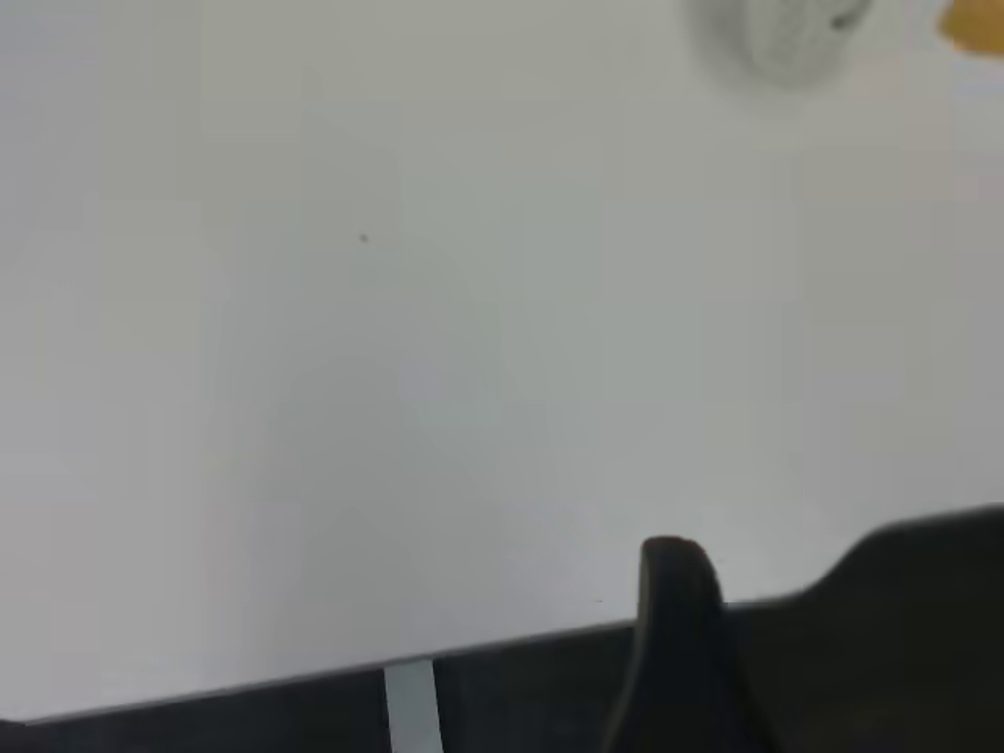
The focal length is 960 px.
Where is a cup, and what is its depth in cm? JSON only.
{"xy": [778, 32], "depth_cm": 55.5}
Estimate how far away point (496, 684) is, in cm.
139.4
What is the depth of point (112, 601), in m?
0.480
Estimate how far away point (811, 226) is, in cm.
54.5
